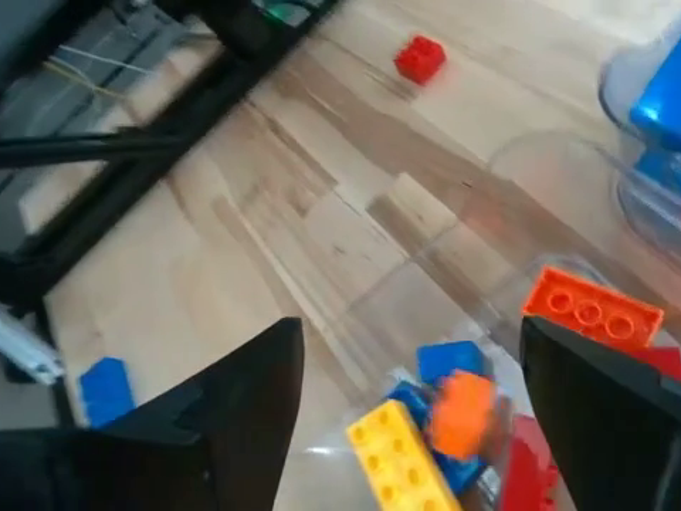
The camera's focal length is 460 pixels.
Is it the case that the blurred small orange block at pixel (457, 402) lies farther from the camera than the point at (3, 64)?
No.
Find the depth of the point at (544, 260). Measure in millimetres.
290 mm.
Give me the depth of the point at (627, 210). Measure in millimetres.
276 mm.
Let me know the depth of the point at (267, 412). Measure in millimetres.
81 mm.
I want to know how far the point at (248, 176) is from the camera. Measure in millimetres.
453 mm.
In this picture, how far from the camera is the point at (178, 310)? Measure in millimetres.
426 mm.
If I'm looking through this camera, how far away is the point at (423, 487)? Measure in millimetres.
225 mm.
Report the point-to-point distance between the blurred small orange block at pixel (457, 402) and the point at (267, 412). Measure in millimetres.
177 mm.
